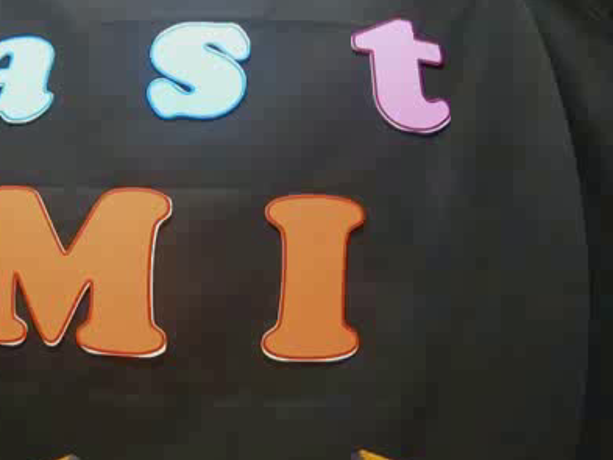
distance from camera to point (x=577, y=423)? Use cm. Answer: approx. 79.0 cm
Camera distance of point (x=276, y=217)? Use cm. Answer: approx. 81.8 cm
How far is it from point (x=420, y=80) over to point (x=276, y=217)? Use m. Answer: approx. 0.427 m
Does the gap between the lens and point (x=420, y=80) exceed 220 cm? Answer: no
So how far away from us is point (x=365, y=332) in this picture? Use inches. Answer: approx. 31.0 in
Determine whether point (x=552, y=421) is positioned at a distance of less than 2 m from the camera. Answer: yes
